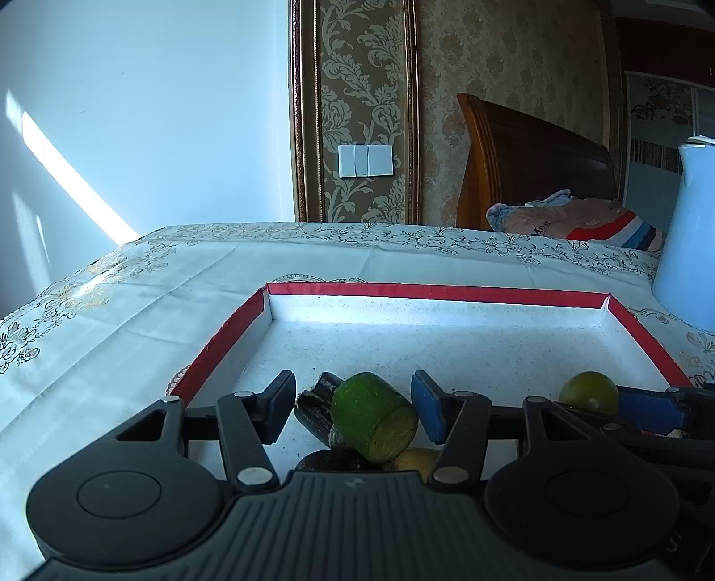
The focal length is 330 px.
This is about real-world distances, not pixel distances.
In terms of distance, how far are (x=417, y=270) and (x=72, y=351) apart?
38.3 cm

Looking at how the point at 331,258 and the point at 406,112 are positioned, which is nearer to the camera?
the point at 331,258

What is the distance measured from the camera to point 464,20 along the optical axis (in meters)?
0.89

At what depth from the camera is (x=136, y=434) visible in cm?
7.2

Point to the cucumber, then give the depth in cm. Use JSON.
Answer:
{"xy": [374, 418], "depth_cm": 12.2}

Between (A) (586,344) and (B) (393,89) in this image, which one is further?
(B) (393,89)

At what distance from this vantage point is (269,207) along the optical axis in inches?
32.58

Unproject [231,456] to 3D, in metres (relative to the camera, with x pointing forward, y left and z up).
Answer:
(0.065, 0.027, -0.036)

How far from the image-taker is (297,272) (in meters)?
0.39

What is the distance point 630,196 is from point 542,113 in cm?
217.8

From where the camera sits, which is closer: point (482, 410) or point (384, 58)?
point (482, 410)

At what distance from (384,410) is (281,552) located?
87 millimetres

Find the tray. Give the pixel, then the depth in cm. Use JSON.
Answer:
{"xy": [447, 293], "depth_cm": 26.3}

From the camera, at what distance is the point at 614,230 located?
3.578ft

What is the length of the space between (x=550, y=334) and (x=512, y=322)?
36mm

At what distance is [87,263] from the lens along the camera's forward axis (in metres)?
0.65

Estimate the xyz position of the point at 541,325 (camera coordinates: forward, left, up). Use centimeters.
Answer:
(25.8, -16.4, -2.4)

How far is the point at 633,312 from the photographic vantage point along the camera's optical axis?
277 millimetres

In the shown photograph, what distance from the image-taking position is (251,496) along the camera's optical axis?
0.05 meters
